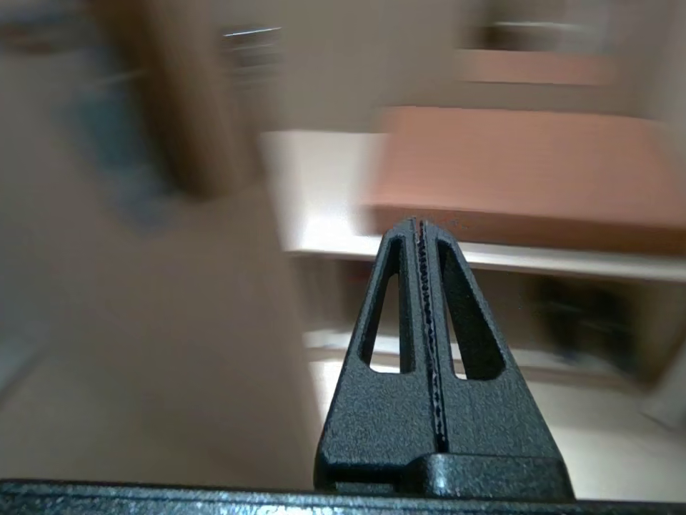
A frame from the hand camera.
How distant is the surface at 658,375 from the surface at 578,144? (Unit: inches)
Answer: They're about 23.6 in apart.
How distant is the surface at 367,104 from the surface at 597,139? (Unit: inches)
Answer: They're about 23.7 in apart.
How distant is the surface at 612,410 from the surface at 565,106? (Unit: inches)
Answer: They're about 31.0 in apart.
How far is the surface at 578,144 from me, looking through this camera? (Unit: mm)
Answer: Around 1028 mm.
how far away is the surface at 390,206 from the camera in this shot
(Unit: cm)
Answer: Approximately 93.6 cm.
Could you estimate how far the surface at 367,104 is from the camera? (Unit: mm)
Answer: Approximately 1285 mm.
